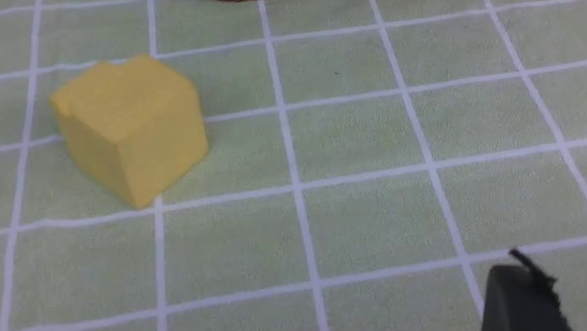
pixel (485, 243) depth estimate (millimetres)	248
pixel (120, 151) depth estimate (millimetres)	243
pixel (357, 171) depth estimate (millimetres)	270
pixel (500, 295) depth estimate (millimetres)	101
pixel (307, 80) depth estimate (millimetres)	301
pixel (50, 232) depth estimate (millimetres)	261
